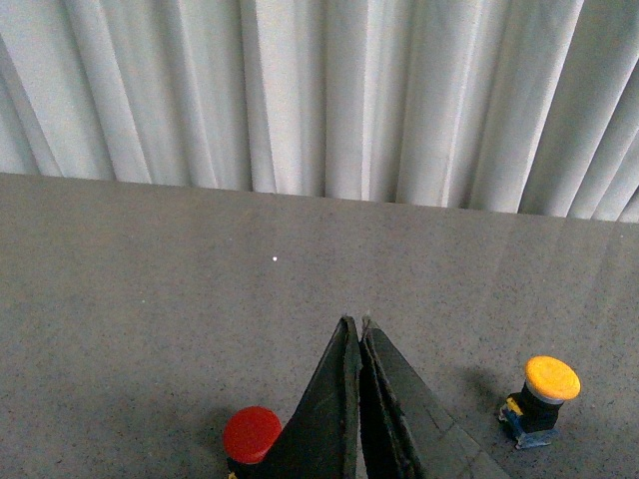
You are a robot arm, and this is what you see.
**Question:** what depth is point <113, 361> at
(in millimeters) Roughly is fine. Answer in a sentence.
**Answer:** The camera is 395 millimeters from point <113, 361>.

**Question:** Which one is deeper in the image, the speckled grey desk near <150, 289> or the round red cap near <251, 434>? Tell me briefly.
**Answer:** Looks like the speckled grey desk.

**Question:** Please report the distance between the lens and the pleated white curtain near <320, 91>. (in millimeters) Roughly is fine. Answer in a sentence.
**Answer:** It's 652 millimeters away.

**Question:** Checking: how far is point <634, 163> from my camera right now (millimeters)? Roughly is fine. Answer in a sentence.
**Answer:** It's 620 millimeters away.

**Question:** Compute the norm of the vector from the pleated white curtain near <320, 91> to the round red cap near <251, 434>. (in millimeters) Roughly is fine. Answer in a sentence.
**Answer:** I get 547 millimeters.

**Question:** camera distance: point <437, 339> less than point <405, 249>?
**Answer:** Yes.

**Question:** How far from point <620, 227> is the speckled grey desk near <150, 289> (millimeters)? Roughly is fine. Answer in a sentence.
**Answer:** It comes to 733 millimeters.

**Question:** Point <107, 150> — depth (millimeters)? Roughly is fine. Answer in a sentence.
**Answer:** That's 764 millimeters.

